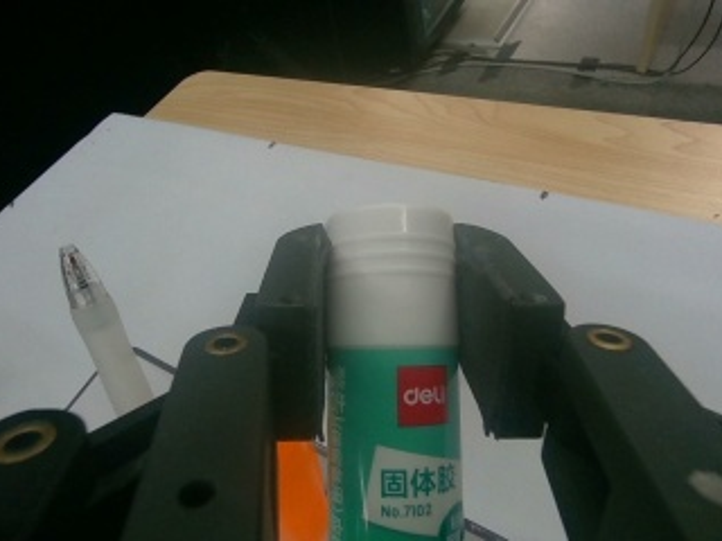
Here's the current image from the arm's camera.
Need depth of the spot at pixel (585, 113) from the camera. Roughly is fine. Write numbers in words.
thirty-four centimetres
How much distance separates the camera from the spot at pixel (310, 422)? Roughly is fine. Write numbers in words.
eight centimetres
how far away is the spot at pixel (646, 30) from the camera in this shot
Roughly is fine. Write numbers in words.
one hundred thirty-three centimetres
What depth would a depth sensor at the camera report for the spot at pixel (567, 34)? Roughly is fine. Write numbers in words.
one hundred fifty-five centimetres
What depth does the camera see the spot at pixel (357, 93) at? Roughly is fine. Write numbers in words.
forty-two centimetres
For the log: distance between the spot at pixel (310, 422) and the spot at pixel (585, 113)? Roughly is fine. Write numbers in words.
thirty-four centimetres
